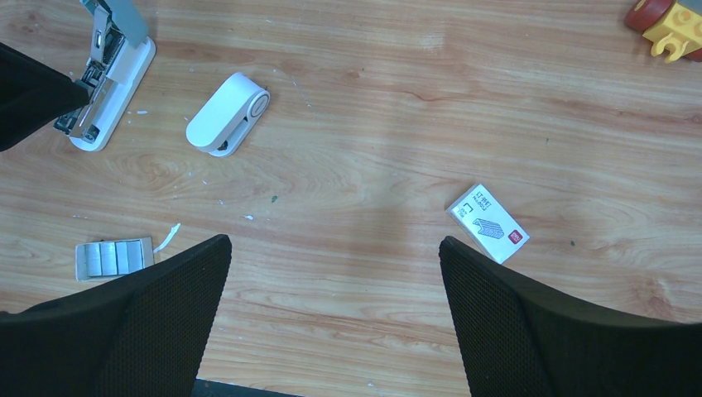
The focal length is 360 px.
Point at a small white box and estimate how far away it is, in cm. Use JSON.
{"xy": [491, 227], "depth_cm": 25.9}
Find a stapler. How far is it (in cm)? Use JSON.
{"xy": [122, 49], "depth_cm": 26.4}
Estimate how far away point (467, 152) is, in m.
0.277
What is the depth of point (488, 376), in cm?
9.9
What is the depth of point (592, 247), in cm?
27.1
